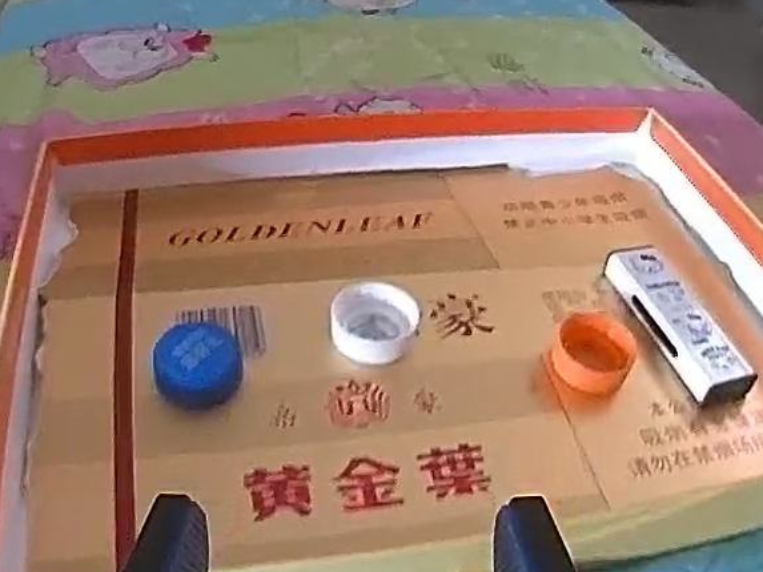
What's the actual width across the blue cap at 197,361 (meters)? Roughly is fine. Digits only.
0.03
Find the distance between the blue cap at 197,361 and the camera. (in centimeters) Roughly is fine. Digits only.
27
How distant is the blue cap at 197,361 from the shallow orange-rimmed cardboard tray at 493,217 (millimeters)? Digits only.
163
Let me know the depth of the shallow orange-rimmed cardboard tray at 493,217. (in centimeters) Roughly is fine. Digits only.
37
